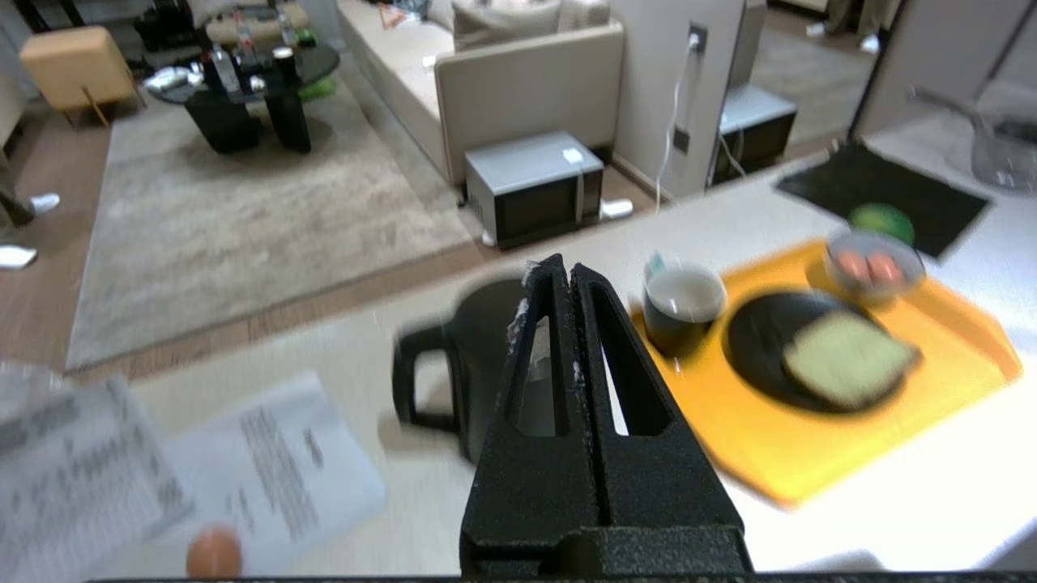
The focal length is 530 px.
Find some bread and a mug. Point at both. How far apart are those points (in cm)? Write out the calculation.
Bread: at (847, 361), depth ≈ 60.3 cm
Mug: at (685, 292), depth ≈ 64.7 cm
Difference across the image ≈ 19.2 cm
Depth difference = 64.7 − 60.3 = 4.4 cm
Straight-line distance = √(difference across the image² + depth difference²) = √(19.2² + 4.4²) = 19.7 cm
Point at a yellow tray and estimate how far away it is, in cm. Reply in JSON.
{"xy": [790, 450], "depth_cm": 56.7}
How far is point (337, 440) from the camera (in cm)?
57.5
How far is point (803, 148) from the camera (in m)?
2.597
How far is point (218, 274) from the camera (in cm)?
206.5
